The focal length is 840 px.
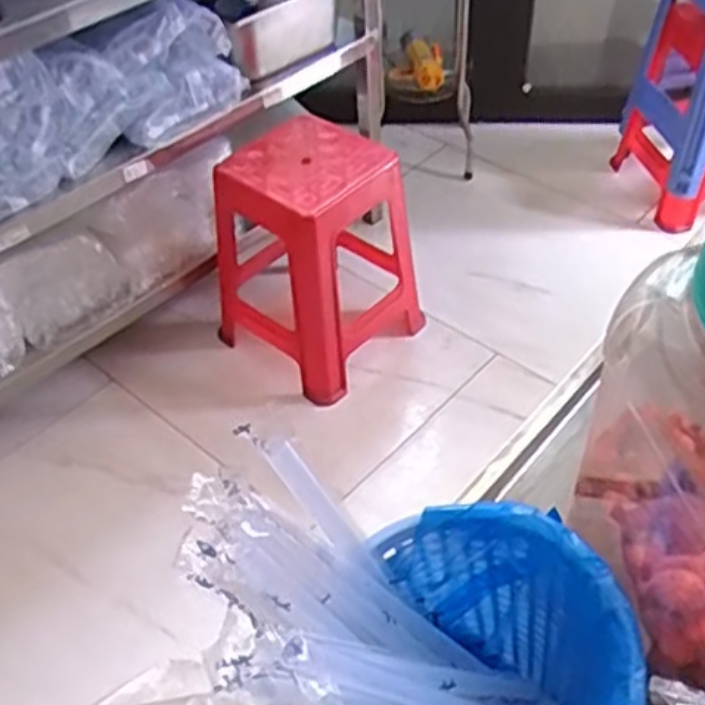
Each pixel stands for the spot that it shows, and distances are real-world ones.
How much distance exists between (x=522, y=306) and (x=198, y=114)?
87.6cm

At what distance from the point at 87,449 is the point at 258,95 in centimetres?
75.9

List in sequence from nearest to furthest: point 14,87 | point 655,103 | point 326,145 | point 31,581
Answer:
point 14,87 → point 31,581 → point 326,145 → point 655,103

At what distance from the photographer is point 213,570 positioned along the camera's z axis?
13.38 inches

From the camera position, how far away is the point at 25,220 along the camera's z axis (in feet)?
4.640

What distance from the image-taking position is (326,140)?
5.345 feet

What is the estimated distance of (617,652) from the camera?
1.339ft

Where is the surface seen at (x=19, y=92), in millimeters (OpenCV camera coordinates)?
(-523, -409, 1330)

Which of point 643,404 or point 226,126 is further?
point 226,126

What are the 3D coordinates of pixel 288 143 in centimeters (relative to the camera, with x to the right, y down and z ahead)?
(-12.3, -39.8, 161.8)

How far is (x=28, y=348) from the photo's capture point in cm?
152.2

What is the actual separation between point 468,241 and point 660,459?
4.953ft

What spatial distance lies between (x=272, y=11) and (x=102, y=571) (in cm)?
108.8

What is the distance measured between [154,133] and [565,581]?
1.247 metres

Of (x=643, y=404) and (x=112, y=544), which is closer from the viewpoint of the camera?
(x=643, y=404)

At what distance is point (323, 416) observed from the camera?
5.623ft

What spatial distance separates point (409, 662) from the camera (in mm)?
408

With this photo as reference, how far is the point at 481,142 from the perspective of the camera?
7.181 feet

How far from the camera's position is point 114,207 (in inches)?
62.25

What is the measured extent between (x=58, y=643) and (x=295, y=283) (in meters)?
0.779

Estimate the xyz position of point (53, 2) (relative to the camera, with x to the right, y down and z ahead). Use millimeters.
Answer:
(-448, -525, 1272)

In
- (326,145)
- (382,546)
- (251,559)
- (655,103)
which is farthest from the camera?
(655,103)
